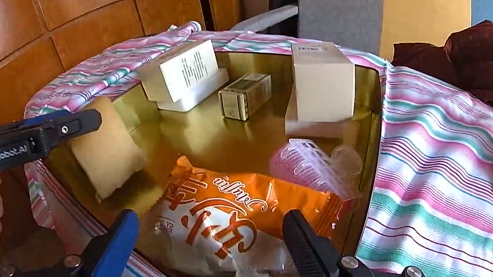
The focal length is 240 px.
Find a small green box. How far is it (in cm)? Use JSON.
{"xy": [244, 96], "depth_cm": 24.4}
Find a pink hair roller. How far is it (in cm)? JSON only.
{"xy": [306, 165], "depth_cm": 15.2}
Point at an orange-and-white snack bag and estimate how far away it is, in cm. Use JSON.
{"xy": [222, 216], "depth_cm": 11.6}
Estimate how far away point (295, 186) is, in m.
0.131
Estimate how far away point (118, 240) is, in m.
0.087
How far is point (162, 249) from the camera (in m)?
0.126
